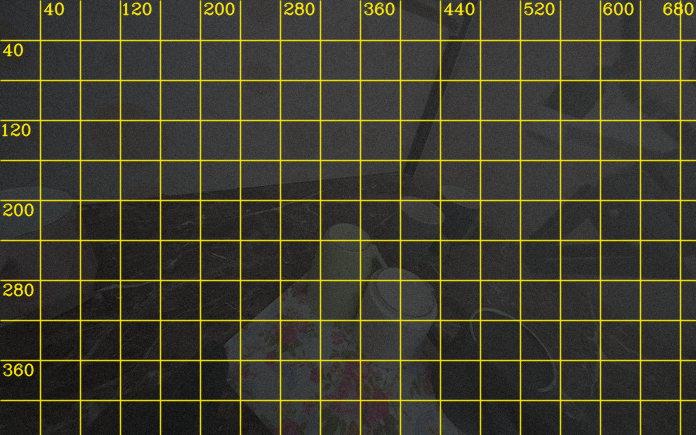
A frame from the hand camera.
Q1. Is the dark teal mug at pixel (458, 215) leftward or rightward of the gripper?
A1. Pretty sure it's right.

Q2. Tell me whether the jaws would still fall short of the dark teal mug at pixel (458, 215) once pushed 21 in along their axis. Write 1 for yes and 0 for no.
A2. 0

